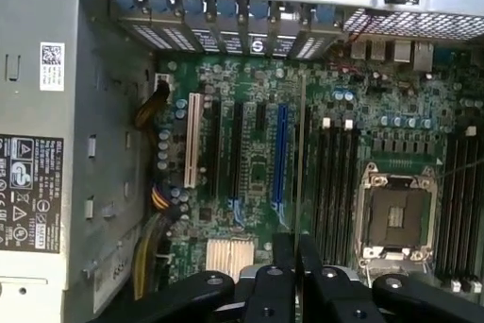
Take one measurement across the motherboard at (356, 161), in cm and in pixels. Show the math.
Actual span ≈ 31.1 cm
Opposite edges: (156, 160), (481, 162)
Span in the image = √((481 - 156)² + (162 - 160)²) = 325 px
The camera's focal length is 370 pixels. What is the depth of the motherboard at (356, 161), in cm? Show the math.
Depth = focal length × actual span / span in the image = 370 × 31.1 / 325 = 35.4 cm
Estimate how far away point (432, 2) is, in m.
0.20
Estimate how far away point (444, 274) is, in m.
0.36
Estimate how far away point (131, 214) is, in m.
0.32
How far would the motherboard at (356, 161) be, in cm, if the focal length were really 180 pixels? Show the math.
Depth = focal length × actual span / span in the image = 180 × 31.1 / 325 = 17.2 cm
